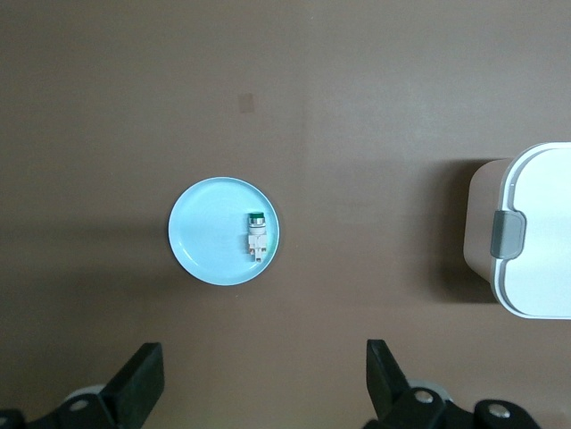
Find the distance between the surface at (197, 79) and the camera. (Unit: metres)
approximately 0.557 metres

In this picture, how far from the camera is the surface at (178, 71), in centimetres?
approximately 55.5 centimetres

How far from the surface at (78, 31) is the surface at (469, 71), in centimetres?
approximately 63.3 centimetres

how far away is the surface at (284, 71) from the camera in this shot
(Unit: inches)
approximately 22.0 inches

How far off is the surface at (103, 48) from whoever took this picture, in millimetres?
approximately 547 millimetres

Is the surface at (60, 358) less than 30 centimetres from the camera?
no

